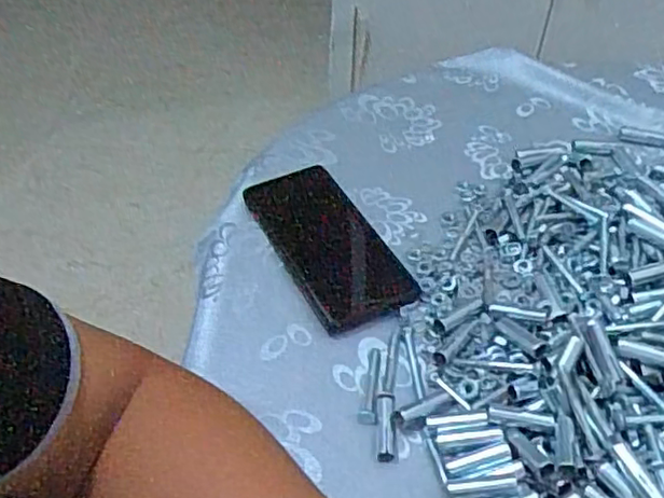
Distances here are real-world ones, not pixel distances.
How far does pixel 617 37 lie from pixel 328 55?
1.990 ft

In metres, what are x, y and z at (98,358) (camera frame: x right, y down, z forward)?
(-0.121, 0.057, 0.360)

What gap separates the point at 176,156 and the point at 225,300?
1307mm

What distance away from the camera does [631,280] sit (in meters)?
0.491

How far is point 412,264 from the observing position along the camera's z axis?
1.730 feet

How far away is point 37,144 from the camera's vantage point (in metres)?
1.747

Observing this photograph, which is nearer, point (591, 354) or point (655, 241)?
point (591, 354)

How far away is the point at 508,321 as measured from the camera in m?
0.473

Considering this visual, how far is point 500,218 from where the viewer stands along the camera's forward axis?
1.814 ft

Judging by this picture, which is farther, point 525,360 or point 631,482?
point 525,360

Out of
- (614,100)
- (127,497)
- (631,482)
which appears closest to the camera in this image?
(127,497)

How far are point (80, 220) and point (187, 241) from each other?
0.995 ft

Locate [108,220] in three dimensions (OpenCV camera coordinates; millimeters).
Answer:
(-535, -68, 1664)

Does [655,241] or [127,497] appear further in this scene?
[655,241]

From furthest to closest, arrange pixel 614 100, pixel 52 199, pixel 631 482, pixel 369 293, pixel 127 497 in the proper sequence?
pixel 52 199 → pixel 614 100 → pixel 369 293 → pixel 631 482 → pixel 127 497

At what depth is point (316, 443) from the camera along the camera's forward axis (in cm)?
43.2

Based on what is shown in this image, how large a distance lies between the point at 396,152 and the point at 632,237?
214mm

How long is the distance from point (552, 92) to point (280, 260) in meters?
0.332

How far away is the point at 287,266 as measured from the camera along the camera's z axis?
0.532m

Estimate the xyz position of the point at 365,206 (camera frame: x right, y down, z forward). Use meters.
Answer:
(0.028, -0.035, 0.567)

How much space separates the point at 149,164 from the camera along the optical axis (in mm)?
1750

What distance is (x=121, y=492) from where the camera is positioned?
334 mm

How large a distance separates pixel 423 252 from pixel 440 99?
0.693 ft
